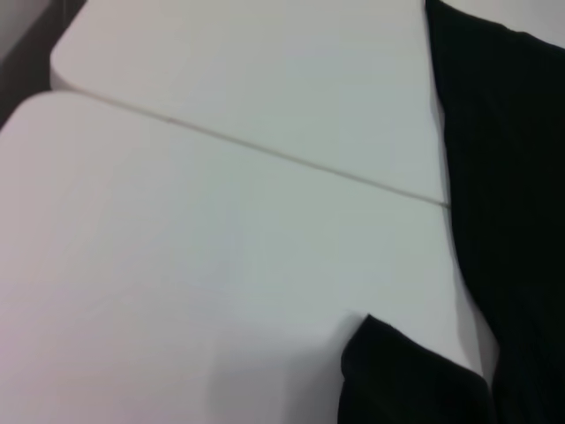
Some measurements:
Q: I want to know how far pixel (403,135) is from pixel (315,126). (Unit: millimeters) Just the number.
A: 70
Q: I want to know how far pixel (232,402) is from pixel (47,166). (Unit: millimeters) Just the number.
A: 155
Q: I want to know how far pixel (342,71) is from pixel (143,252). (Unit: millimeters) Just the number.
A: 238
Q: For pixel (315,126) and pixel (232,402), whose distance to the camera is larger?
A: pixel (315,126)
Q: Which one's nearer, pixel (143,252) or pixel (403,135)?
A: pixel (143,252)
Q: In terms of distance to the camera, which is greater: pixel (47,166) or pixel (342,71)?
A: pixel (342,71)
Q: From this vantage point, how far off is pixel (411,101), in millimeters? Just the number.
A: 431
